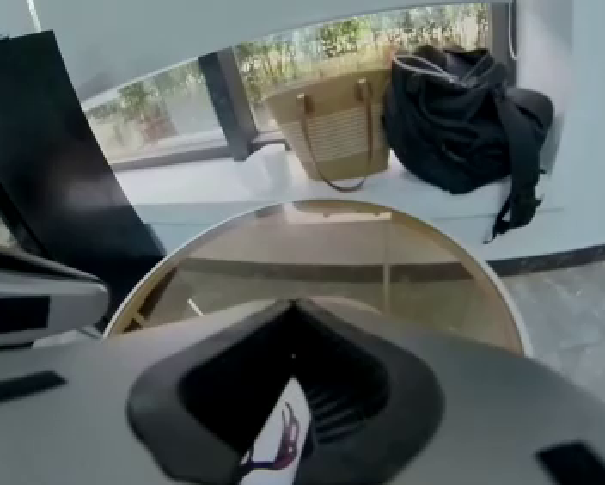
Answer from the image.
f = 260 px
depth from camera for point (415,238)
Use centimeters. A rough figure will do. -> 44 centimeters
What's the straight distance from point (308,66) over to point (452,16) in centimeters? A rough figure will do. -> 55 centimeters
quick q: point (452,16) farther from cam than point (169,112)? Reply YES or NO. -> NO
Which object, point (184,140) or point (421,66), has more distance to the camera? -> point (184,140)
How far is point (184,140) from point (198,119) in centimeters? A rough figure will do. -> 12 centimeters
What's the camera's distance to point (198,119) in centimeters? A rough figure will do. -> 111 centimeters
How far does point (308,66) lie from the point of view of this shot in centimeters? A rough figure will do. -> 84 centimeters
